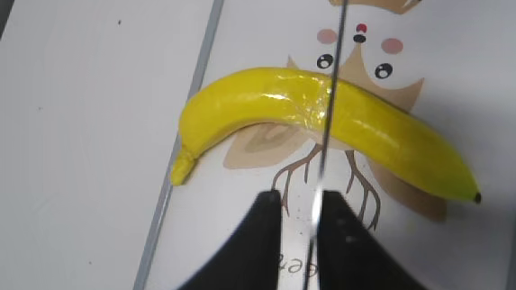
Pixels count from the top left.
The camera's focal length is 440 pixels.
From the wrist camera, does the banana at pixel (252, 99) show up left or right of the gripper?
Left

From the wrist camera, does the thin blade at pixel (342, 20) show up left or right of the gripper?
Right

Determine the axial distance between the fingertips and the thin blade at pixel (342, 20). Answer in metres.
0.189 metres

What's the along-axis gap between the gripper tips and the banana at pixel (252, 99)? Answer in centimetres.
14.3 centimetres

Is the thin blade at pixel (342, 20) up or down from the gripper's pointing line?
Up

